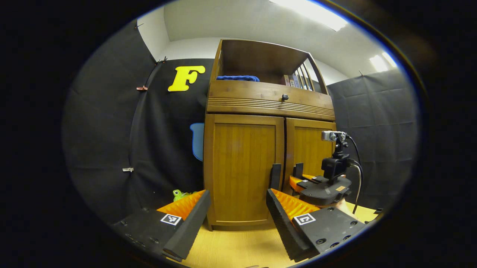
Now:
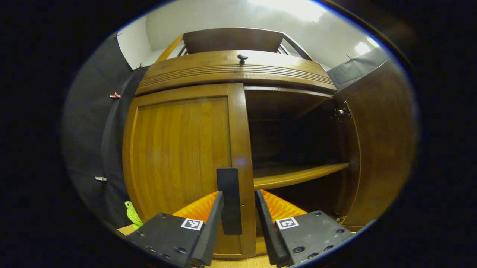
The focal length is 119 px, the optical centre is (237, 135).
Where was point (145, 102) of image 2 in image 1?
[221, 120]
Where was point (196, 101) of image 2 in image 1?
[259, 126]
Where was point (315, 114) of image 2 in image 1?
hidden
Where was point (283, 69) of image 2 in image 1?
[306, 106]
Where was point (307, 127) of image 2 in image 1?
hidden
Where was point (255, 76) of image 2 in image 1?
[291, 113]
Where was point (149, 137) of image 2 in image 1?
[228, 145]
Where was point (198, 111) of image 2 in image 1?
[260, 133]
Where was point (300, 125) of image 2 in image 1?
hidden
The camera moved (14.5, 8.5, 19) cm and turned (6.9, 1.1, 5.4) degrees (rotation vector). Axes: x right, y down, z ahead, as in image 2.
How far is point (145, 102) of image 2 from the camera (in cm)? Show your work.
In image 1: (221, 120)
Lens distortion: too large to triangulate
Depth by eye: about 20.4 cm
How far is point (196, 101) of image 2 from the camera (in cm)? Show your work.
In image 1: (259, 126)
Lens distortion: too large to triangulate
Depth by eye: about 21.5 cm
